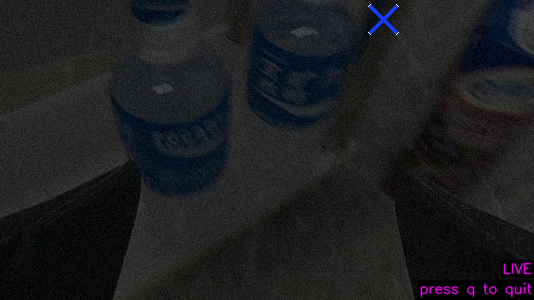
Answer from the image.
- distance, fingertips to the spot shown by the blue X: 17 cm
